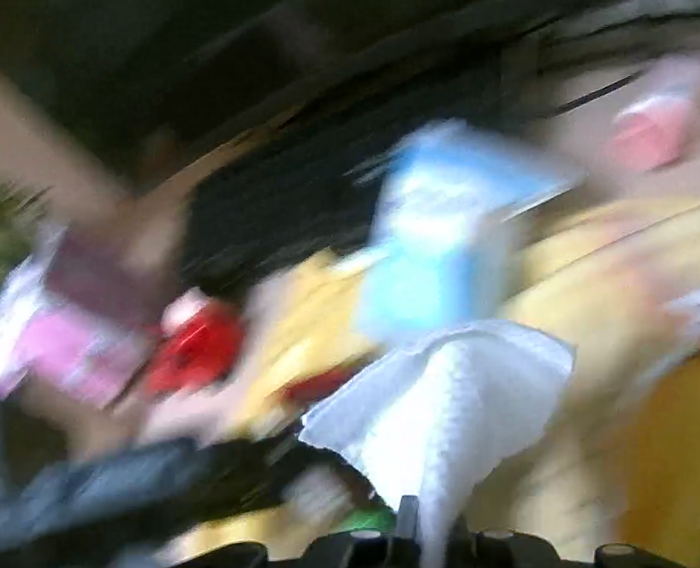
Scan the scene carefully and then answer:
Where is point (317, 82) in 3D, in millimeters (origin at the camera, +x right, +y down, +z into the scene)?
(-28, -154, 402)

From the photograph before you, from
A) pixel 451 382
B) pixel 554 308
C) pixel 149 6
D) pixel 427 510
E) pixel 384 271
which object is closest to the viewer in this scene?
pixel 427 510

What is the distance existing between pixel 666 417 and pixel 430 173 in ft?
0.540

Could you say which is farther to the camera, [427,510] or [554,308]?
[554,308]

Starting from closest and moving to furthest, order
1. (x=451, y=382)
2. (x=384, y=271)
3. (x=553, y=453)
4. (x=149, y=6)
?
(x=451, y=382), (x=553, y=453), (x=384, y=271), (x=149, y=6)

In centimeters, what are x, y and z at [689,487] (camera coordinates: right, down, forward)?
(12.5, 7.2, 16.7)

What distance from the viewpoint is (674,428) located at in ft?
0.602

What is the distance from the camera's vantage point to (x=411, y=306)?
0.274 meters

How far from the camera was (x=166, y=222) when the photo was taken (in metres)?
0.832

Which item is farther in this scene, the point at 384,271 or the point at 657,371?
the point at 384,271

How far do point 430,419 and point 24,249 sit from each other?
0.931 meters

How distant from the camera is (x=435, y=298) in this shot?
0.263 m

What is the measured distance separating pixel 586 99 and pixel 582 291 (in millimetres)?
153

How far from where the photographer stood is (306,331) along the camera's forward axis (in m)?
0.396

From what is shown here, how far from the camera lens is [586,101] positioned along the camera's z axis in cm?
32.4

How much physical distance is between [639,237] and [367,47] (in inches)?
8.47

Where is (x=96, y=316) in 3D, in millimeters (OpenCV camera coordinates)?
(-277, 26, 559)

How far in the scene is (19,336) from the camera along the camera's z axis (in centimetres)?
52.2

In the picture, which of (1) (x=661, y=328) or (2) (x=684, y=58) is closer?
(1) (x=661, y=328)

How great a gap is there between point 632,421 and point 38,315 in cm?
55.1

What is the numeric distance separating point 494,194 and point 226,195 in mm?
349

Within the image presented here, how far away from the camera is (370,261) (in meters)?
0.375

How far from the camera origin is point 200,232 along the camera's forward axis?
568 mm
